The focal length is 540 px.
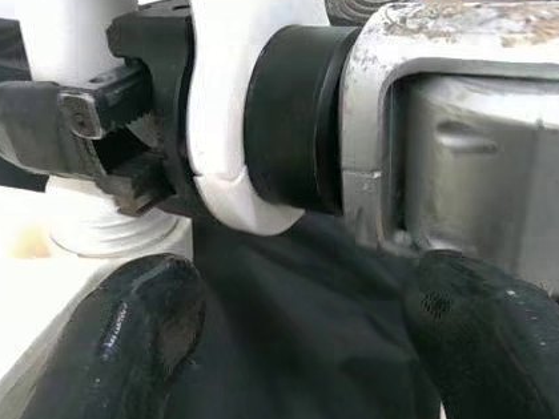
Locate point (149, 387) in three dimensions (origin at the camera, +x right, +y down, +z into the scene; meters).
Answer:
(-0.017, 0.023, 0.069)

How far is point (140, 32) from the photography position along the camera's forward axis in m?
0.123

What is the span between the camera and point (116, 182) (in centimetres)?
13.0

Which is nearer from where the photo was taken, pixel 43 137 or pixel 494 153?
pixel 494 153

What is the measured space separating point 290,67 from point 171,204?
0.167ft

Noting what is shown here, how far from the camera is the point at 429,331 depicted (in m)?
0.089

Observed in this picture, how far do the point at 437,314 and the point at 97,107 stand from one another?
7.8 cm

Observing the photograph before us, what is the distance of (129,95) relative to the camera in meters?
0.119

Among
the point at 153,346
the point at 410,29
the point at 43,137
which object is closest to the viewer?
the point at 153,346

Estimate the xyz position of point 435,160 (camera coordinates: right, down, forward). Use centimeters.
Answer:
(2.9, -0.9, 10.2)

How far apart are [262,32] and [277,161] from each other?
0.089 feet

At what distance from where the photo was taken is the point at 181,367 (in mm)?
102

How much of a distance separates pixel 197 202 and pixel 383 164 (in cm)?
4.6

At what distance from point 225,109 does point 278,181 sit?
19 millimetres

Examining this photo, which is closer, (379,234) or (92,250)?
(379,234)

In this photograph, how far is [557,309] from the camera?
0.070 metres

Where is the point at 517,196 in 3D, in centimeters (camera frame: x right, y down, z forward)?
(4.2, -0.2, 9.7)

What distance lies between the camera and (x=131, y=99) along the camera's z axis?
0.120 m

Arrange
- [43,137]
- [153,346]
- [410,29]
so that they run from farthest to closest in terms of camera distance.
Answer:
[43,137]
[410,29]
[153,346]

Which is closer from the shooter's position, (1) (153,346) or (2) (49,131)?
(1) (153,346)

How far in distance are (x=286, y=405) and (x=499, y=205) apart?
4.28 inches

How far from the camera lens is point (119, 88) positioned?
11.8 centimetres

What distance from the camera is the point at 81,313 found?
7.2 cm
